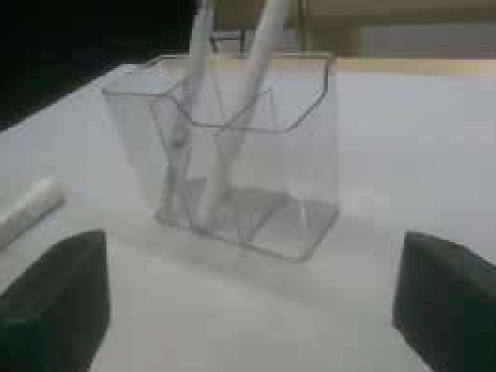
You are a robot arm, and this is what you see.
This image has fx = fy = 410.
distance from camera to the organizer near (236, 163) ... 220 mm
width (the organizer near (236, 163)) ... 132 mm
lens-to-white stick near (214, 193) distance ... 249 mm
